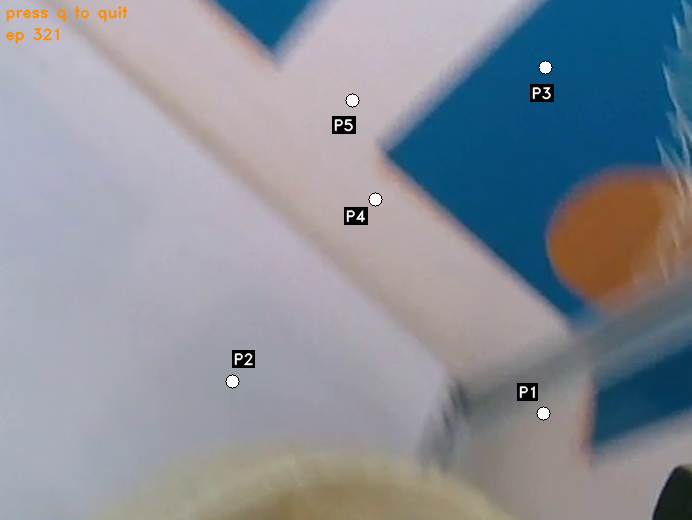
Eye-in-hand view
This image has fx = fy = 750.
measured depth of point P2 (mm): 624
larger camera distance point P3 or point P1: point P1
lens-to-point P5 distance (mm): 672
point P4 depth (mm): 728
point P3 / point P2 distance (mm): 356
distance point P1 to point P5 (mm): 348
